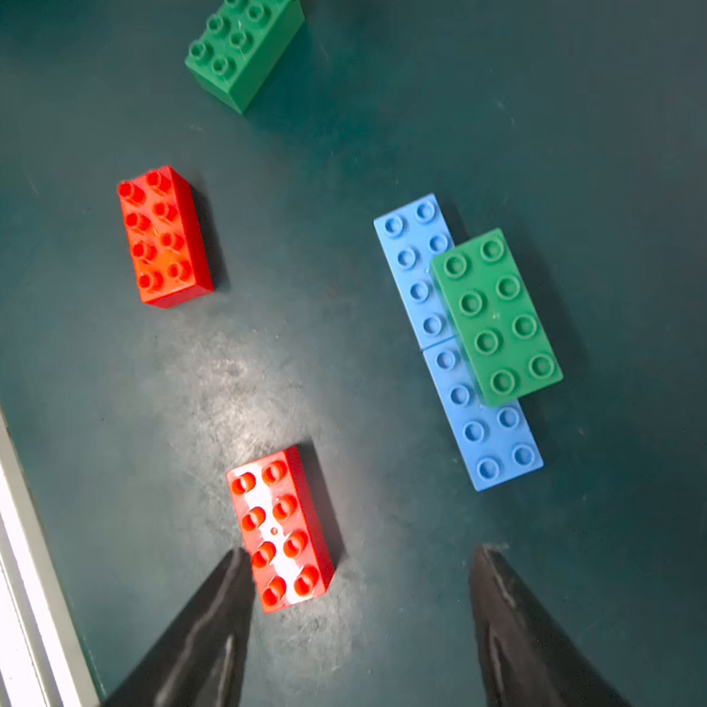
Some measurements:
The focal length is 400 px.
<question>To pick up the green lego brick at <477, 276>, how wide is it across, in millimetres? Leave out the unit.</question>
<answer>33</answer>
